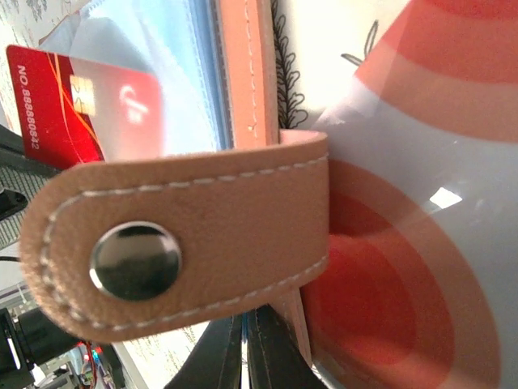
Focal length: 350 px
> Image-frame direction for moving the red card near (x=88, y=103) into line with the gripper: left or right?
right
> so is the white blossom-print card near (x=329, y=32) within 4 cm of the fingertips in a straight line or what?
no
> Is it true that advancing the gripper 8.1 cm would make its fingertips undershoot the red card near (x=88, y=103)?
no
